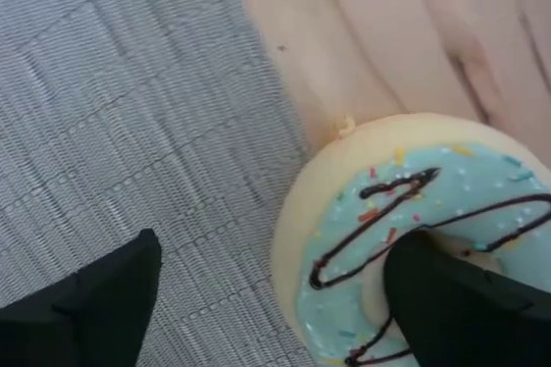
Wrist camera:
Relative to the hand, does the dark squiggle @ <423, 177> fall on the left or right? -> Right.
